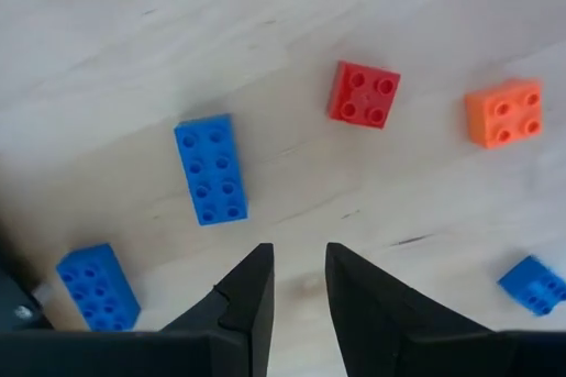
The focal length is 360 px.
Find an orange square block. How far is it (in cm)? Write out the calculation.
Position in the image: (502, 113)
Opposite edges: (496, 86), (514, 140)
Size in the image = √((514 − 496)² + (140 − 86)²) = 57 px
Real size ≈ 3.4 cm
Depth = focal length × real size / size in the image = 360 × 3.4 / 57 = 21.5 cm
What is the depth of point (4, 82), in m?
0.208
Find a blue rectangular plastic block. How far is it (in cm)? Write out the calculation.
Position in the image: (209, 169)
Opposite edges: (201, 119), (221, 222)
Size in the image = √((221 − 201)² + (222 − 119)²) = 105 px
Real size ≈ 6.6 cm
Depth = focal length × real size / size in the image = 360 × 6.6 / 105 = 22.6 cm
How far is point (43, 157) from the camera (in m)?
0.229
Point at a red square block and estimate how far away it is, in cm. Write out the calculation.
Position in the image: (365, 93)
Opposite edges: (355, 124), (370, 66)
Size in the image = √((370 − 355)² + (124 − 66)²) = 60 px
Real size ≈ 3.2 cm
Depth = focal length × real size / size in the image = 360 × 3.2 / 60 = 19.2 cm
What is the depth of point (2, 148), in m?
0.225
